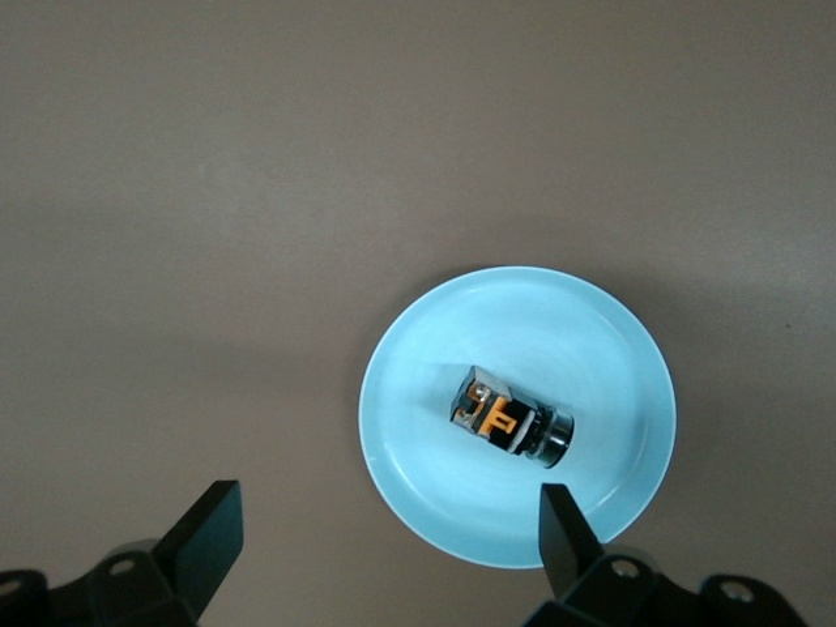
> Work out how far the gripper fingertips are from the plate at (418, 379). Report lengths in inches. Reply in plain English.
Right now, the plate at (418, 379) is 6.1 inches from the gripper tips.
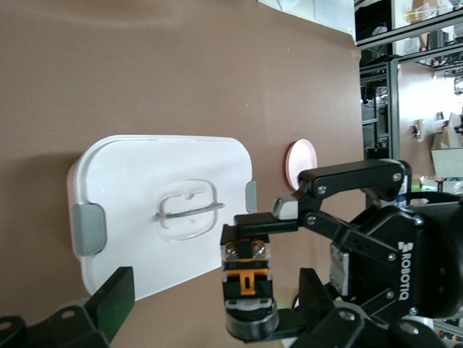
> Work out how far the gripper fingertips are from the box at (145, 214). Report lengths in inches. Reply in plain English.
Right now, the box at (145, 214) is 10.6 inches from the gripper tips.
